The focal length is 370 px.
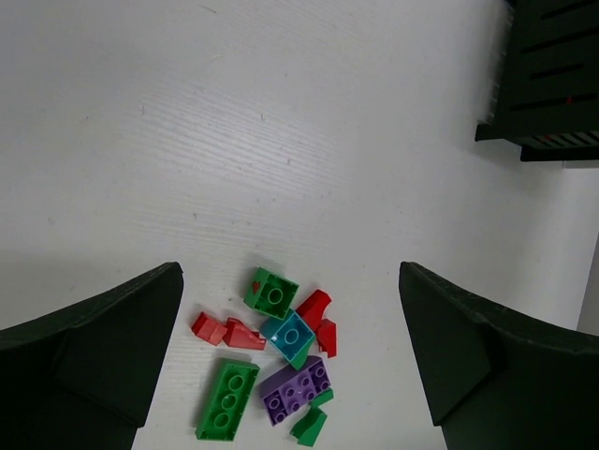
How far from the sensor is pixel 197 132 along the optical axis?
0.27m

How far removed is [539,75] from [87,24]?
1.331 ft

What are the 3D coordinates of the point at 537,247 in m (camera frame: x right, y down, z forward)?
(0.341, 0.024, 0.525)

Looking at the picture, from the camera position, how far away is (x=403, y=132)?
14.44 inches

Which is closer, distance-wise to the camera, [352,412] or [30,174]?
[30,174]

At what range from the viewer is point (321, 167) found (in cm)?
32.3

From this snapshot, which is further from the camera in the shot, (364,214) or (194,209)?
(364,214)

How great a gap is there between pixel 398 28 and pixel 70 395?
0.38 metres

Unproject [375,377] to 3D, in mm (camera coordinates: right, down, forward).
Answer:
(79, 157, 390)

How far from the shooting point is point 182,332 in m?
0.28

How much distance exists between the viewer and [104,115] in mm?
235

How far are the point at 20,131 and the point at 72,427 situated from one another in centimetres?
20.4

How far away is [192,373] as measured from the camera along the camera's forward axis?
28.7 centimetres

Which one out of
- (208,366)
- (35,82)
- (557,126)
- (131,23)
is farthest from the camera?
(557,126)

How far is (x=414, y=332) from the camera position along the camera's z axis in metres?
0.13

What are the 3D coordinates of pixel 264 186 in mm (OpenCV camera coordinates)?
(-31, -36, 298)

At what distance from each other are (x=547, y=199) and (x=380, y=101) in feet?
1.11

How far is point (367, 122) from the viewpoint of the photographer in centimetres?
34.2

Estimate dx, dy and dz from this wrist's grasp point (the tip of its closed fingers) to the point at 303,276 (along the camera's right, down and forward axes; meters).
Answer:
(0.007, 0.025, 0.179)

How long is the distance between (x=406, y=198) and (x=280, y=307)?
0.18m

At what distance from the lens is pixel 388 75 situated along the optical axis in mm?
348

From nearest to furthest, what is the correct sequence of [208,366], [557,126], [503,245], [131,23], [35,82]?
[35,82] < [131,23] < [208,366] < [557,126] < [503,245]

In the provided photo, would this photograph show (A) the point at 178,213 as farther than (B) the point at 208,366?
No

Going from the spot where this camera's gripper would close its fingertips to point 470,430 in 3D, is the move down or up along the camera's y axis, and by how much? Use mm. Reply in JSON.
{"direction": "down", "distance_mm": 33}

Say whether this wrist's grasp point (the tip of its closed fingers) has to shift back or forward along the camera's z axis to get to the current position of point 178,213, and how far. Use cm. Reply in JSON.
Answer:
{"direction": "forward", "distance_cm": 11.7}

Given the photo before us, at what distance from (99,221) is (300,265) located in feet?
0.53

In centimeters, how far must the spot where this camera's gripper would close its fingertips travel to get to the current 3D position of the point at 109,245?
15.8
